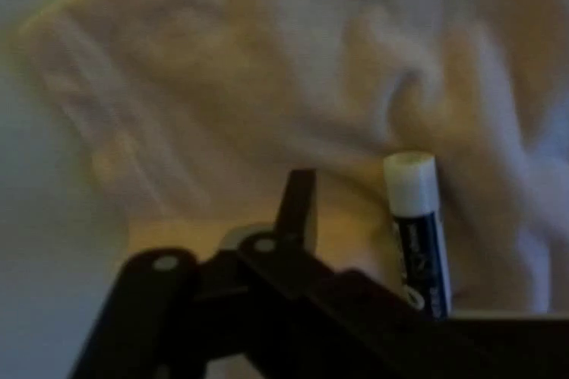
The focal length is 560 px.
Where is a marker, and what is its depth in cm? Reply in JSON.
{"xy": [420, 253], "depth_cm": 21.2}
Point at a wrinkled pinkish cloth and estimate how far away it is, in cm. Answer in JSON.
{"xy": [557, 64], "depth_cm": 19.2}
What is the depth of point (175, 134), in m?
0.232
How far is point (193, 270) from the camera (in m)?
0.107
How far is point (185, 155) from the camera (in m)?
0.234
